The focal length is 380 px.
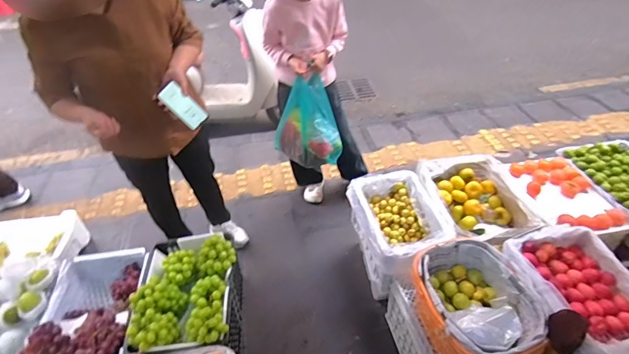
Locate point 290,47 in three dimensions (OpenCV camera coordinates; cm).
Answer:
(-10.5, -56.5, 163.9)

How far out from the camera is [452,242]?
1240 millimetres

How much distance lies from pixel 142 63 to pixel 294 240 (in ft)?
3.64

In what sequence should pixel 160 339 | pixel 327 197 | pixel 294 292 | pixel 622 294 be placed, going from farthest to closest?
pixel 327 197, pixel 294 292, pixel 160 339, pixel 622 294

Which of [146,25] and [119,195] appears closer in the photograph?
[146,25]

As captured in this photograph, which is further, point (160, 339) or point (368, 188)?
point (368, 188)

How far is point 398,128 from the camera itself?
265.2 cm

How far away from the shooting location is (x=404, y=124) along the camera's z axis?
8.734 feet

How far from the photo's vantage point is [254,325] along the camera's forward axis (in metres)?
1.59

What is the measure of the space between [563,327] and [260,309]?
1.11 meters

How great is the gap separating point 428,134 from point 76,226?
226.1cm

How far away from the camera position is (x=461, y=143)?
2505mm

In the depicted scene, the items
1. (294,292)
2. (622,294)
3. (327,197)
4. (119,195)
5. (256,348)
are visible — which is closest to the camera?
(622,294)

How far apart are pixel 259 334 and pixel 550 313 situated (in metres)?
1.06

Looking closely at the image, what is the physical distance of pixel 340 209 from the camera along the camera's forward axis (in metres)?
2.03

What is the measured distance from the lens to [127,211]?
222.6cm

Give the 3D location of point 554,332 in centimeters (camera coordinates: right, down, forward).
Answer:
(62.1, 40.2, 97.5)

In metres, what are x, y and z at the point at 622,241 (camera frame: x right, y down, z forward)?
(1.145, 0.241, 1.404)

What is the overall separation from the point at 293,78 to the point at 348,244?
2.755 feet

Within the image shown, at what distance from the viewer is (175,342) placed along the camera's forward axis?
1381 millimetres

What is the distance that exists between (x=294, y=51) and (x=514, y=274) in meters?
1.20

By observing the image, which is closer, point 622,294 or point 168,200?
point 622,294

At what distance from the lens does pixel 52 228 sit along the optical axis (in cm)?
198.8
